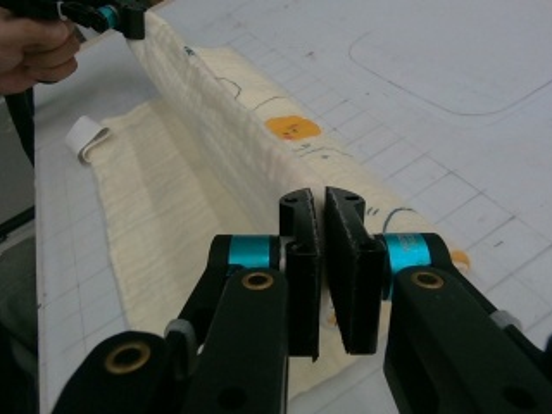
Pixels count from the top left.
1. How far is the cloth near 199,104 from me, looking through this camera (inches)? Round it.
about 9in
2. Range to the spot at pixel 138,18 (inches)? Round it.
about 11in
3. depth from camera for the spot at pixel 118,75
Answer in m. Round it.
about 0.42m
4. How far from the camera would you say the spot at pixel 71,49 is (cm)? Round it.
about 34cm
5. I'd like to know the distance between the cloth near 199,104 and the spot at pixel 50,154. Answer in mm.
about 199mm
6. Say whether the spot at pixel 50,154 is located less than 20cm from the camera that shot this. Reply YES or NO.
NO
